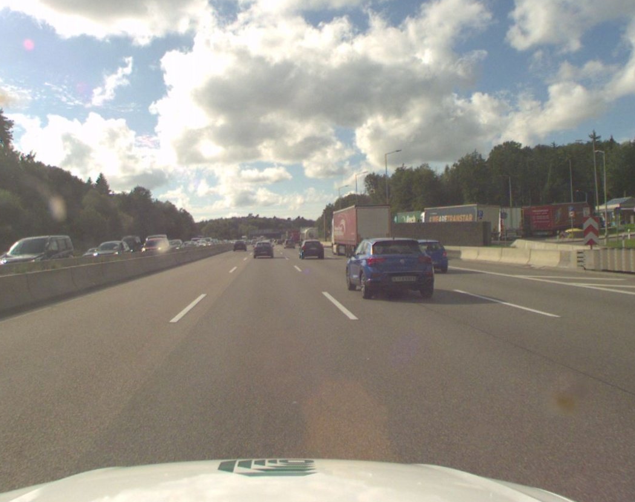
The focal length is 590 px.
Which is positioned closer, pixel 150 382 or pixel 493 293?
pixel 150 382

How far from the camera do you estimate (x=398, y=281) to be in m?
13.5

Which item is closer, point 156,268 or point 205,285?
point 205,285

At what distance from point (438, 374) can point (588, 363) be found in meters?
1.96

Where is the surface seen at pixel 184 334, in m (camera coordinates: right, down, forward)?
(-2.25, 1.37, 9.57)

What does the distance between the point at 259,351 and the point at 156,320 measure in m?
3.86

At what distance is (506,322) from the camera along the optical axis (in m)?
10.7

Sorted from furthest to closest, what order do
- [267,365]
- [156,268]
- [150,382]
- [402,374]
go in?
[156,268]
[267,365]
[402,374]
[150,382]

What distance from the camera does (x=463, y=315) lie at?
1165cm

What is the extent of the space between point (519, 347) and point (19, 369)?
21.2 feet

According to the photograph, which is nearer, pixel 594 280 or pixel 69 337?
pixel 69 337

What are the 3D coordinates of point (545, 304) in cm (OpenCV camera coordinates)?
(487, 113, 1344)

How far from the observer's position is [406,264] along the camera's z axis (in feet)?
44.3

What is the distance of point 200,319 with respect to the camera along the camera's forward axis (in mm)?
11516

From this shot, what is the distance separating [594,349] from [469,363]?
1.91 metres

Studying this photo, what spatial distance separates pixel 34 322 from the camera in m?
11.1

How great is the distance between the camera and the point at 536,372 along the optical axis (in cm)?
683

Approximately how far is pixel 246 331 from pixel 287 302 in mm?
4493

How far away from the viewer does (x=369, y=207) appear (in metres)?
41.8

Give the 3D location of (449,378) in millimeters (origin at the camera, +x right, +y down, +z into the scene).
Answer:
(1365, 1343, 6509)

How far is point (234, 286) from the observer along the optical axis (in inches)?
762

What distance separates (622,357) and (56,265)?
1548cm

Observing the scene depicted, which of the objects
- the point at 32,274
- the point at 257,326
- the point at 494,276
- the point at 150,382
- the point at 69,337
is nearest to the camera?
the point at 150,382
